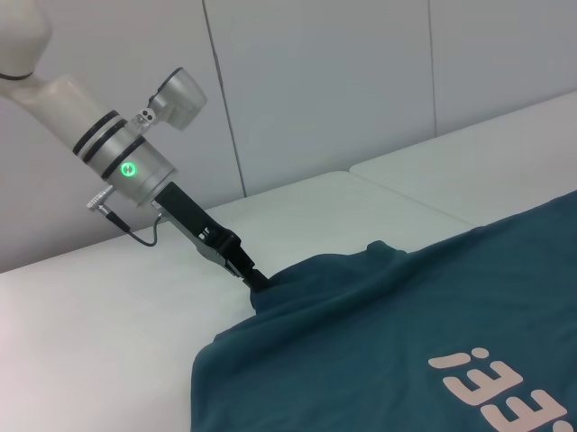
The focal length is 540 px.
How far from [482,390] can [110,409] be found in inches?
11.96

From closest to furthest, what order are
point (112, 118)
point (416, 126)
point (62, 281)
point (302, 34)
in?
point (112, 118) < point (62, 281) < point (302, 34) < point (416, 126)

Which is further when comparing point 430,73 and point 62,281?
point 430,73

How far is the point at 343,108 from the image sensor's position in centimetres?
92.4

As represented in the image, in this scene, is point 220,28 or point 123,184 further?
point 220,28

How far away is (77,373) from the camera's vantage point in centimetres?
52.1

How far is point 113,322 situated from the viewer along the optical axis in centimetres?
59.6

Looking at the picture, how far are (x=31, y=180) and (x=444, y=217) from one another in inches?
22.39

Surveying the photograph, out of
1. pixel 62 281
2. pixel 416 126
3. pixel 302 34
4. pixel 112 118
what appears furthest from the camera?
pixel 416 126

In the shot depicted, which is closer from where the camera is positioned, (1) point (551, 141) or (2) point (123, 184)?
(2) point (123, 184)

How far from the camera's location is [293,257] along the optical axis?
66.8cm

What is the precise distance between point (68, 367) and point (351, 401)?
283 millimetres

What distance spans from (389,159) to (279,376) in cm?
56.8

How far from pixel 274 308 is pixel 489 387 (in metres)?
0.21

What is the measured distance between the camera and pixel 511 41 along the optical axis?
1004 millimetres

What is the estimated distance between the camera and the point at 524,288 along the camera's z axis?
53.3cm

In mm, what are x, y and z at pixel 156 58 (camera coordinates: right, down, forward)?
(-195, -227, 782)

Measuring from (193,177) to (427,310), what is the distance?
0.47 m

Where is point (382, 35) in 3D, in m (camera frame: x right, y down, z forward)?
(0.146, -0.300, 0.902)

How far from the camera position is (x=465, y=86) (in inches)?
39.53

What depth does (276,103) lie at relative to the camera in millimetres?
873

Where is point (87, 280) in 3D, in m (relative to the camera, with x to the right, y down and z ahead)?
(-0.264, 0.080, 0.703)

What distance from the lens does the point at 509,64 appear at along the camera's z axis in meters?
1.02
